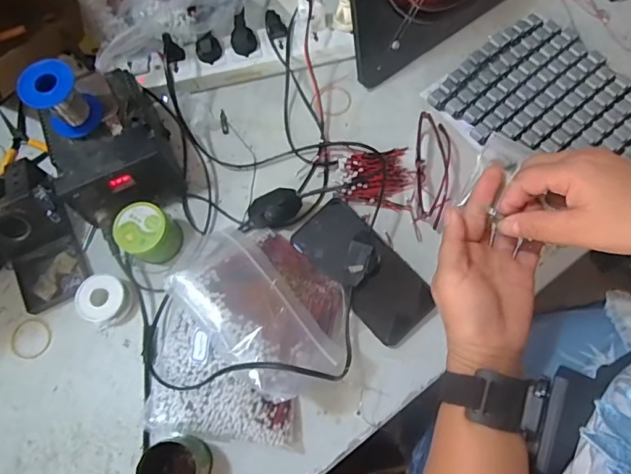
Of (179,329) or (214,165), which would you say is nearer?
(179,329)

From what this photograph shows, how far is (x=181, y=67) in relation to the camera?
0.607 metres

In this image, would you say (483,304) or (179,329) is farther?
(179,329)

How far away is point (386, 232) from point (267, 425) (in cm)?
24.9

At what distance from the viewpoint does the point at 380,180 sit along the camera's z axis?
1.791ft

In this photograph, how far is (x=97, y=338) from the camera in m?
0.528

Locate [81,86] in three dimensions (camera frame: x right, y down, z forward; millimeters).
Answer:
(-255, -165, 522)

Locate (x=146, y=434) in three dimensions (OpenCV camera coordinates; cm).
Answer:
(-17.4, 20.3, 48.4)

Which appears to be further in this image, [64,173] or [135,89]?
[135,89]

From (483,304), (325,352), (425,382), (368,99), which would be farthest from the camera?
(368,99)

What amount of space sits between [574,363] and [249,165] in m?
0.407

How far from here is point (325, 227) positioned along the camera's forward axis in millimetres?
534

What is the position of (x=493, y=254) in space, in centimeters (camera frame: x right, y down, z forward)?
(14.3, 1.4, 36.9)

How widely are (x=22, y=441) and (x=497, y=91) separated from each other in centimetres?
66.8

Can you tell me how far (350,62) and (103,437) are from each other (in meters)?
0.525

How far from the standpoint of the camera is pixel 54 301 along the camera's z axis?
1.758 ft

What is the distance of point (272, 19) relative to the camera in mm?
577

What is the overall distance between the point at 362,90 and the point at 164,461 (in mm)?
477

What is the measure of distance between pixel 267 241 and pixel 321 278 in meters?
0.071

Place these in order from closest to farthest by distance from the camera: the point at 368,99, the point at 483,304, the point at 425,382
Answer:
the point at 483,304
the point at 425,382
the point at 368,99

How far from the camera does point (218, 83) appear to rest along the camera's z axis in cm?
61.8

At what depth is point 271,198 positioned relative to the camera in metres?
0.519

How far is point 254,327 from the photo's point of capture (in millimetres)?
427
